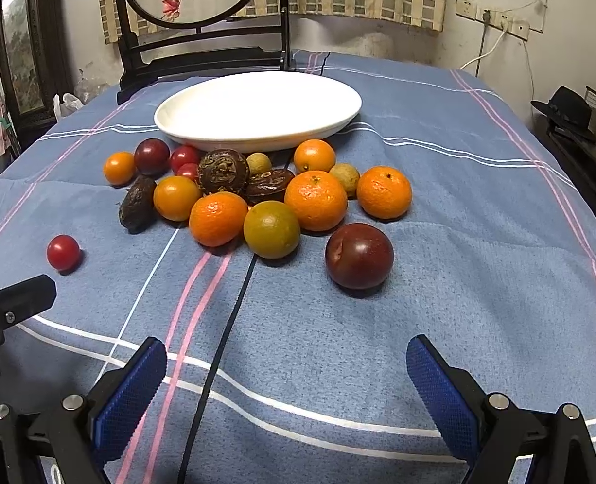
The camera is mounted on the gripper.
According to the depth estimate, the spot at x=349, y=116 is 29 centimeters from the camera.
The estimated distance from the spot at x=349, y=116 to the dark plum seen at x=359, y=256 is 19 centimeters.
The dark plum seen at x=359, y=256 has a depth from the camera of 16 centimeters.
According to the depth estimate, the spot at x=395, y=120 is 37 centimeters from the camera.
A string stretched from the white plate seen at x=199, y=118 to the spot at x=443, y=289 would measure 35 centimeters.
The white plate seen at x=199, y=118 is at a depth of 36 centimeters.
